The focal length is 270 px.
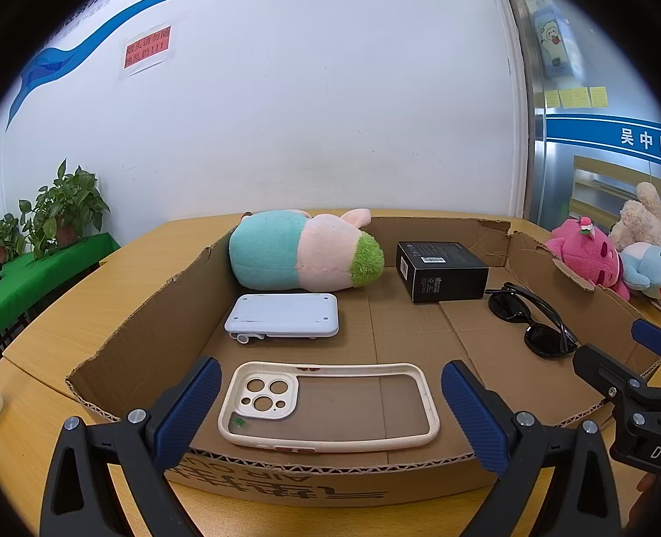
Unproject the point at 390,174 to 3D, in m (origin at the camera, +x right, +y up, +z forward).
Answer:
(0.193, 0.302, 0.815)

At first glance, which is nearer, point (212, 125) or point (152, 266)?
point (152, 266)

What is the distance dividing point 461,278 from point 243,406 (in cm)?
26.5

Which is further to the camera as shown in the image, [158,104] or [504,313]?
[158,104]

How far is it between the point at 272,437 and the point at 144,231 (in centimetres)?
102.7

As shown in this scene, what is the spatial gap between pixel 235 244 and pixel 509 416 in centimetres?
29.1

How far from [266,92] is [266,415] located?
2.830 ft

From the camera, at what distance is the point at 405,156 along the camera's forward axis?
790 mm

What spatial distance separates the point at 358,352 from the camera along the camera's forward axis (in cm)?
23.2

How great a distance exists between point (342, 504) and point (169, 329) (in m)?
0.177

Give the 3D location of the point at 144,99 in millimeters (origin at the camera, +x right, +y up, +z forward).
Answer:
(-677, 631, 661)

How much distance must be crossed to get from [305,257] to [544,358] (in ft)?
0.914

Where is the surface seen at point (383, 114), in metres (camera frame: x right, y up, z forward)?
(0.166, 0.487, 0.735)

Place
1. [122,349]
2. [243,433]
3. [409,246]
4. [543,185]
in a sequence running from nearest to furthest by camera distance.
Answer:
1. [122,349]
2. [243,433]
3. [409,246]
4. [543,185]

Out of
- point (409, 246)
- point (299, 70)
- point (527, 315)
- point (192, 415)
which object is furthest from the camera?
point (299, 70)

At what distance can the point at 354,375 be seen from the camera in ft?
0.674

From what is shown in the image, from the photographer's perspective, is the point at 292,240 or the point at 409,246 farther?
the point at 409,246

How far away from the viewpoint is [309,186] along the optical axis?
82.9 centimetres

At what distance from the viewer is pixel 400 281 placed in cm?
35.8

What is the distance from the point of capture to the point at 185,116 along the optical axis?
0.710 meters

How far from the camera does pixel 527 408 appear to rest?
0.489ft

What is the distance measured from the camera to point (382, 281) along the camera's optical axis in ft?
1.179

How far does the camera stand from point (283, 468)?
76 mm
